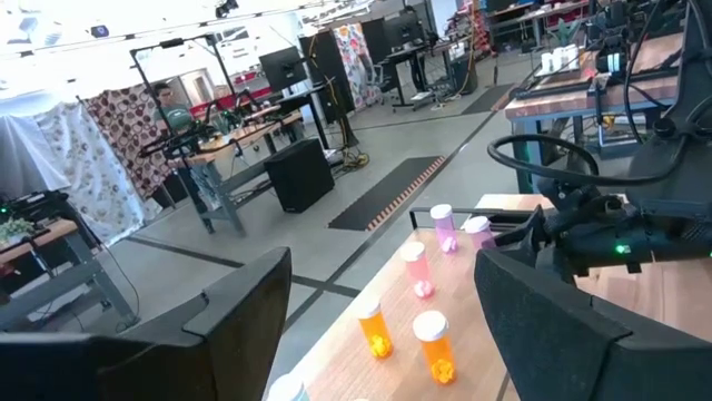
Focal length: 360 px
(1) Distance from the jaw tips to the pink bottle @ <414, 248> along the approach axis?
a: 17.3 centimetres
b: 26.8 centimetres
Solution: b
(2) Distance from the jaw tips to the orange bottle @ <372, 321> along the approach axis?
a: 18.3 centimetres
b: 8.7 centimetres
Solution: a
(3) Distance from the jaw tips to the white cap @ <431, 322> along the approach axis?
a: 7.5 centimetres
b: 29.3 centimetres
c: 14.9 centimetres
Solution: c
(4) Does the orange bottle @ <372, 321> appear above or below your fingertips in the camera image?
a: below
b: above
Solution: a
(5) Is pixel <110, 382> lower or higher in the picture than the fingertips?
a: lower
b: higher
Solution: a
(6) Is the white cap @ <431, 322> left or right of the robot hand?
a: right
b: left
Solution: a
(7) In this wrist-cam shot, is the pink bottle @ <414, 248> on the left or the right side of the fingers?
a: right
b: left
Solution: a
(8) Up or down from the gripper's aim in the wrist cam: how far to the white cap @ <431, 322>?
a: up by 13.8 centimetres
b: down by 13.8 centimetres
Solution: b
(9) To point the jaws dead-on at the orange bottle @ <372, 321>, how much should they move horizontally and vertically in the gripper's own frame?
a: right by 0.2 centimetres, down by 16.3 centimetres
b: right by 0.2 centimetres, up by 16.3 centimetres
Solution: a
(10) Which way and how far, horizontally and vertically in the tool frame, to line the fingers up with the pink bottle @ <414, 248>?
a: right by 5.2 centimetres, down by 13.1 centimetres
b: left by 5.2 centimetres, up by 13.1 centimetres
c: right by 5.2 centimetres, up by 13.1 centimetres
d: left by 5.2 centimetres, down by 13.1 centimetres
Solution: a
